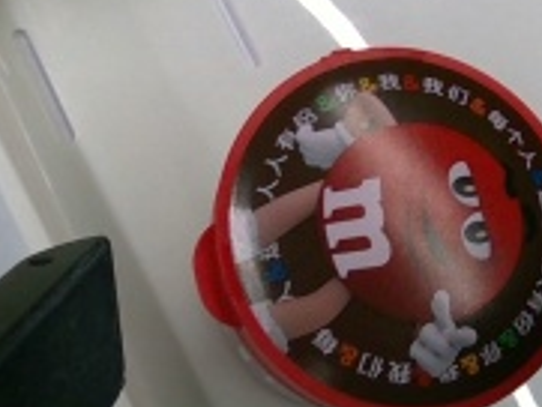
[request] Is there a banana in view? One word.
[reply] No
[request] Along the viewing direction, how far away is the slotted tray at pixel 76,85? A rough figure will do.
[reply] ~7 in
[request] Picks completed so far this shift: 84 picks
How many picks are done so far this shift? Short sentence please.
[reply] 84 picks are done so far this shift.
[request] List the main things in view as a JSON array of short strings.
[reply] ["round M&M's container", "white slotted surface", "black gripper finger"]
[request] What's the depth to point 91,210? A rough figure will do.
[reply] ~7 in
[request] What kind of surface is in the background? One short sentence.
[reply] It's a smooth, whitish surface with a few long slots or grooves.
